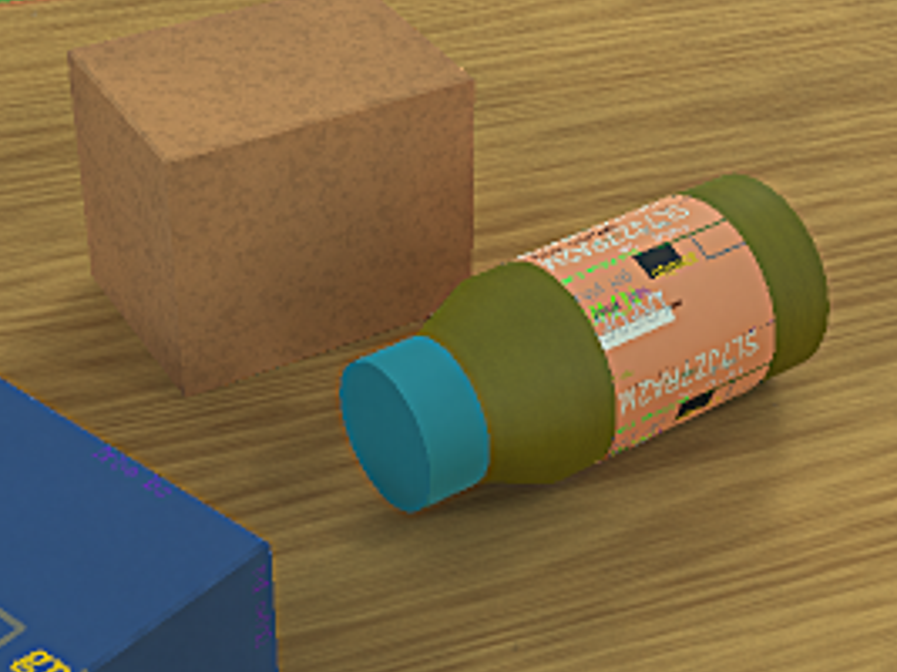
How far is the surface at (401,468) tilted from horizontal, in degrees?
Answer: 90
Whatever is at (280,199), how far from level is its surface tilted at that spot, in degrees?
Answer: 90
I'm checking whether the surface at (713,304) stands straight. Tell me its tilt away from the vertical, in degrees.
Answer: 38
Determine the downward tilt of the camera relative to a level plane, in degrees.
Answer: 37
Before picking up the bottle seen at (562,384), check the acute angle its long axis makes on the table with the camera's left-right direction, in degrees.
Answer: 35
